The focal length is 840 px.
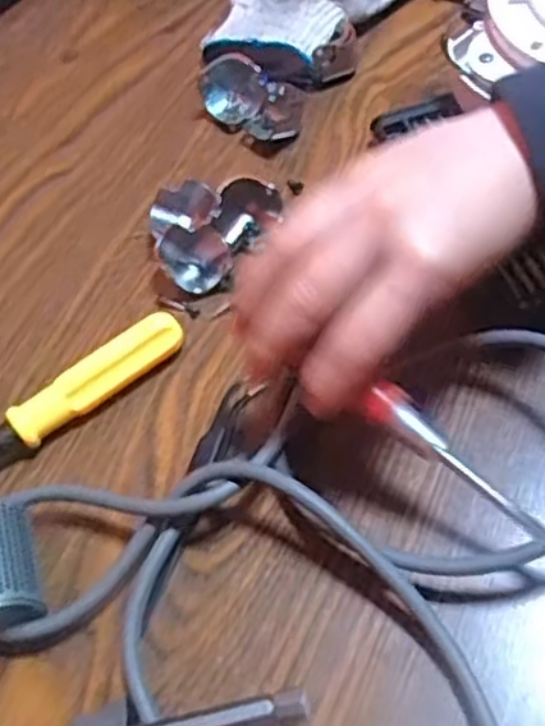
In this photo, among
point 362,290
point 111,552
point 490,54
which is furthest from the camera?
point 490,54

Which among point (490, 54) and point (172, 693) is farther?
point (490, 54)

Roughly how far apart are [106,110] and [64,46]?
7.6 cm

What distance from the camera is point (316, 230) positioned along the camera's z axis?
29.3 centimetres

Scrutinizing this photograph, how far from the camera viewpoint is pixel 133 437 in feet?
1.25

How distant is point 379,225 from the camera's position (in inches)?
11.05

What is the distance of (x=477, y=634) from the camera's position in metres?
0.31

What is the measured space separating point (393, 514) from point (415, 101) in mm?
246

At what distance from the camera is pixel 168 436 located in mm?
379

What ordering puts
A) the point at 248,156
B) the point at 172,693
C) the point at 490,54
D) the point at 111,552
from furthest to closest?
the point at 248,156
the point at 490,54
the point at 111,552
the point at 172,693

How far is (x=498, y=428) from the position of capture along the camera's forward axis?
1.160 feet

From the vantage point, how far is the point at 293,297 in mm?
293

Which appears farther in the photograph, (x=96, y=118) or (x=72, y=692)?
(x=96, y=118)

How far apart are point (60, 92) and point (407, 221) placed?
31.1 cm

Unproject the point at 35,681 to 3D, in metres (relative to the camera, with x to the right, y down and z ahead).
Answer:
(-0.086, 0.117, 0.332)

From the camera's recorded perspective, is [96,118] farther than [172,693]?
Yes

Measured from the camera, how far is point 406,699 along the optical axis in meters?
0.30

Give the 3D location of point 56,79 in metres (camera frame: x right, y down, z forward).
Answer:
(-0.130, -0.174, 0.519)

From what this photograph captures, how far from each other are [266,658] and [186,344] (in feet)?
0.49

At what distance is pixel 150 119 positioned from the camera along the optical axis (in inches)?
19.54

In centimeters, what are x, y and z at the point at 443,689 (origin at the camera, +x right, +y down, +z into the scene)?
(6.1, 11.6, 30.3)

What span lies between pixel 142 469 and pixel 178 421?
0.088ft

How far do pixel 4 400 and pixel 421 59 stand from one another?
0.982 ft
